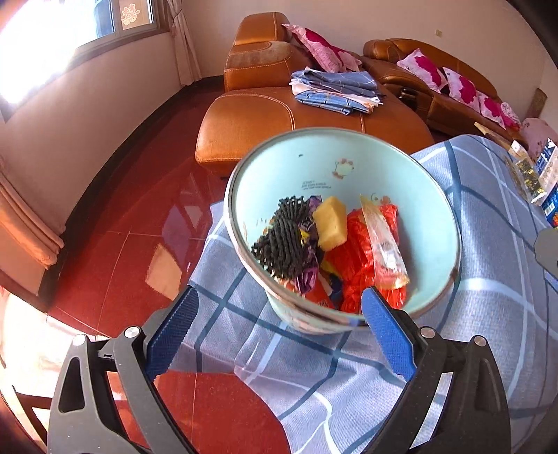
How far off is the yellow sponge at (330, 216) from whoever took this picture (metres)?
0.227 metres

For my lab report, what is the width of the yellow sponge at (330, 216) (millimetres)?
34 millimetres

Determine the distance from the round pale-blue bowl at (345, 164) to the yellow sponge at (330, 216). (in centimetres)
8.6 centimetres

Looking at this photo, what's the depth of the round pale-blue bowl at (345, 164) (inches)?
10.4 inches

